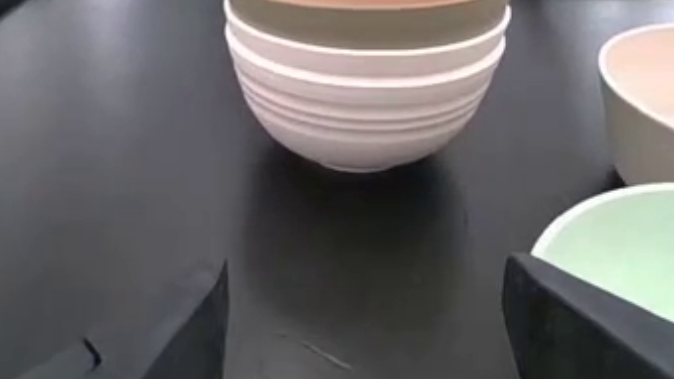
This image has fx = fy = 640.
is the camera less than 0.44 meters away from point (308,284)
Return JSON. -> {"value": true}
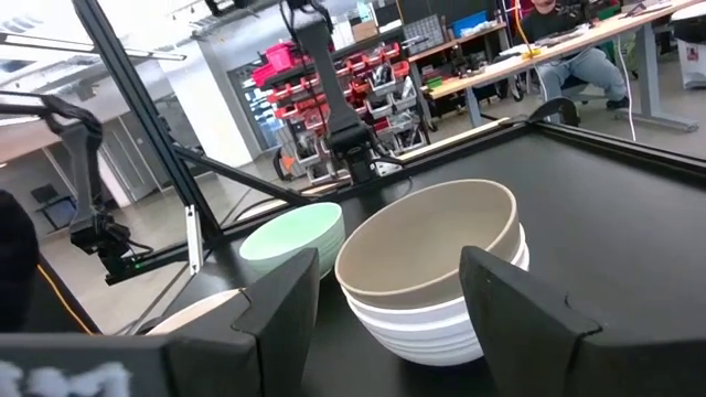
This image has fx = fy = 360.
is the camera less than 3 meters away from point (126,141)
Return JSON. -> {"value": false}
